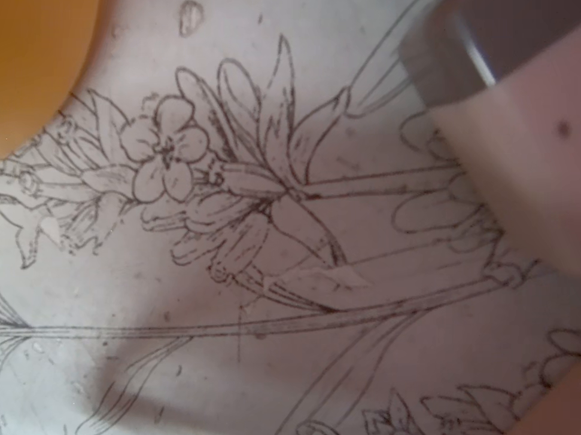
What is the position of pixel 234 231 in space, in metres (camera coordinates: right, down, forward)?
(-0.014, 0.003, 0.093)

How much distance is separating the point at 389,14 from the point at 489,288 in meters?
0.056

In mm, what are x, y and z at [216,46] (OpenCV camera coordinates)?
(-17, -34, 89)

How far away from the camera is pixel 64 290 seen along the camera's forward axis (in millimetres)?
97

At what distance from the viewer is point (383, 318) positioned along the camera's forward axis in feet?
0.311

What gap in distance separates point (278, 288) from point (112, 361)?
0.049 metres

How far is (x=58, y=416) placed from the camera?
0.102 meters

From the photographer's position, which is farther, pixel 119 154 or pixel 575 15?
pixel 119 154

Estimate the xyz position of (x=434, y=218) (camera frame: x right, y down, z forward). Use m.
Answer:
(0.029, 0.001, 0.092)

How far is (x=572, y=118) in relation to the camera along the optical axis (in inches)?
2.48

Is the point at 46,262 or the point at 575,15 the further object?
the point at 46,262

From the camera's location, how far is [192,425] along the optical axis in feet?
0.330

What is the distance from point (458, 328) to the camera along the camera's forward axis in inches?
3.72

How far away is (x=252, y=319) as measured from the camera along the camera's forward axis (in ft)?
0.315

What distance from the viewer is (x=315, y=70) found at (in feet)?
0.291

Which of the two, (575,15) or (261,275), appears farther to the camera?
(261,275)

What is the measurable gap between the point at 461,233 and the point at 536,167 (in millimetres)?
29

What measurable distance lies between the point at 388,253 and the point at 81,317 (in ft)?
0.256

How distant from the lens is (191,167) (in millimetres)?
92

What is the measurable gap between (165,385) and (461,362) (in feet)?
0.233

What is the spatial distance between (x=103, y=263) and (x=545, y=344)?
10.1cm
